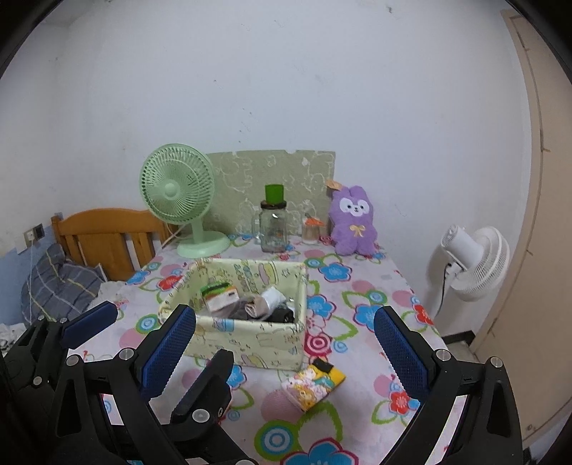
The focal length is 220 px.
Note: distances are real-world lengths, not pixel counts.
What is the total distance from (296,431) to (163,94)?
942 millimetres

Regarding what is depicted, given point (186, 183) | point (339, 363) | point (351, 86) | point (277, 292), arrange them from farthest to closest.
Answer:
1. point (351, 86)
2. point (186, 183)
3. point (277, 292)
4. point (339, 363)

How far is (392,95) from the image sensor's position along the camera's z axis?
535 millimetres

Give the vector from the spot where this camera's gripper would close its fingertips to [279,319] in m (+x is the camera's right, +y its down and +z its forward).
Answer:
(-0.008, 0.071, 0.179)

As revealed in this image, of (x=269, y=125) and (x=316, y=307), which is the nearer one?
(x=316, y=307)

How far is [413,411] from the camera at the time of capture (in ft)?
0.622

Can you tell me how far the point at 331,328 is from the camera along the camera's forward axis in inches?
14.00

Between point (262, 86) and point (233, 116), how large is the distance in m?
0.132

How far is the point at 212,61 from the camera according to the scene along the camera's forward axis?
1.674 feet

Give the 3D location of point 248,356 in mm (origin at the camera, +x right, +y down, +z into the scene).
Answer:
(-47, 147, 263)

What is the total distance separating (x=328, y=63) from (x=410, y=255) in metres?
0.754

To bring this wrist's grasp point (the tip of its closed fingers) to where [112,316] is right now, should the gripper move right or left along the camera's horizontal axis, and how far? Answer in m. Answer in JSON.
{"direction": "left", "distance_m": 0.134}

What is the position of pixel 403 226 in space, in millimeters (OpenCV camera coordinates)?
(434, -68, 716)

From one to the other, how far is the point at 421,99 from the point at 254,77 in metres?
0.566

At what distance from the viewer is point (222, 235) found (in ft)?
2.268

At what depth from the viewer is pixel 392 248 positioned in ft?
2.469

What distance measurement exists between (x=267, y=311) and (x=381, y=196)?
1.871 feet

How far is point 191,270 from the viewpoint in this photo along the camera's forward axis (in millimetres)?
350

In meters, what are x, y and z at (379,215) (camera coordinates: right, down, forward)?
(0.328, -0.102, 0.707)

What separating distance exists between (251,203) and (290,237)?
0.172 metres

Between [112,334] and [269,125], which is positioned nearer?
[112,334]

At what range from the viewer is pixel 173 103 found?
1.880ft

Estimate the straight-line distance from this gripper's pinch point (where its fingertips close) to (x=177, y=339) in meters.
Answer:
0.067

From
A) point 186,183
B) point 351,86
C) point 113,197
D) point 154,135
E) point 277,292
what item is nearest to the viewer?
point 277,292

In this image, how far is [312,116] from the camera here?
591 mm

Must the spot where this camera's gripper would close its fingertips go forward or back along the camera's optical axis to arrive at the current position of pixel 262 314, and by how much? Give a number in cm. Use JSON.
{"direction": "forward", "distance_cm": 17.7}
